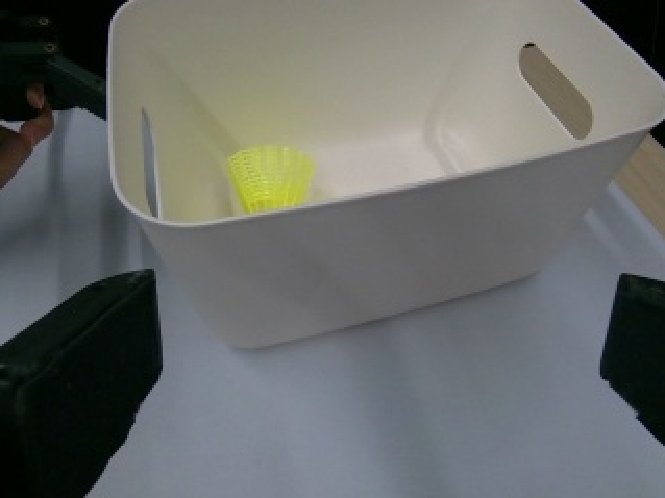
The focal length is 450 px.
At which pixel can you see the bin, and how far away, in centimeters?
(395, 251), 22.3 centimeters

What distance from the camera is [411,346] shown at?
0.297m

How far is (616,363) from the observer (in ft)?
0.272

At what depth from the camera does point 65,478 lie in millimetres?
61

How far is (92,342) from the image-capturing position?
66 mm

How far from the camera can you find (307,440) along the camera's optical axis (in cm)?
26.5

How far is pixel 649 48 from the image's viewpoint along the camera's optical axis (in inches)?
47.31

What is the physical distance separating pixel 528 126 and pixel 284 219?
0.224 metres

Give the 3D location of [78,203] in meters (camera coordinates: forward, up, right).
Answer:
(0.364, 0.037, -0.204)

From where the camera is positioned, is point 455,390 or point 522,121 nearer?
point 455,390

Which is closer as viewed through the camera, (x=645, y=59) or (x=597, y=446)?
(x=597, y=446)

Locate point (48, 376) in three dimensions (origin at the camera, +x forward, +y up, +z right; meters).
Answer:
(0.057, -0.016, -0.036)

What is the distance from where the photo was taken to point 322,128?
1.237ft

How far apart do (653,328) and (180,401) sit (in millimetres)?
263

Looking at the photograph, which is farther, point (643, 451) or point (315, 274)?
point (643, 451)

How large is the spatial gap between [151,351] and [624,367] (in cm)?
8.6

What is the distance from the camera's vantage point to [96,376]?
0.068 meters

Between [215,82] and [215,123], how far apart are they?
0.033m
